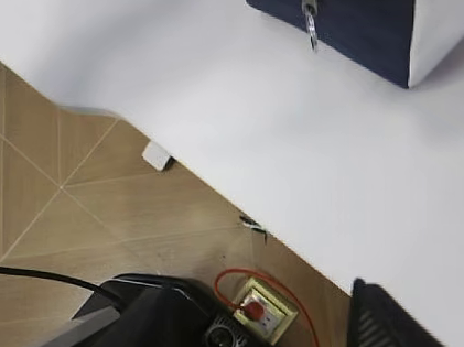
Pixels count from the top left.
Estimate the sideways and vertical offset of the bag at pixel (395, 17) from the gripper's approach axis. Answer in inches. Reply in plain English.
In the end effector's frame, pointing the fingers straight at the bag at pixel (395, 17) calls for a shift of 3.2 inches right and 1.7 inches up.
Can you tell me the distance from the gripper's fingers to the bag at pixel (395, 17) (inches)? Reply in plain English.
The distance from the fingertips to the bag is 9.3 inches.
